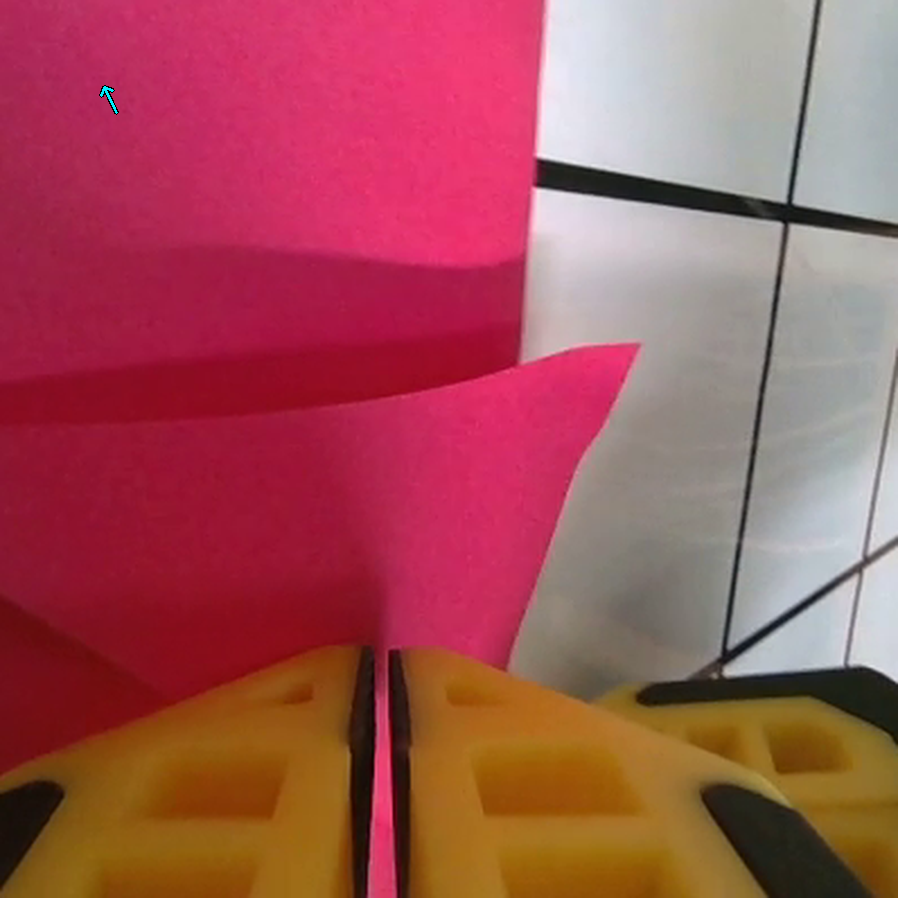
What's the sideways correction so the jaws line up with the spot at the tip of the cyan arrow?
2.4cm left

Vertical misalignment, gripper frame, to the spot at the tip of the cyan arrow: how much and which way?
6.0cm up

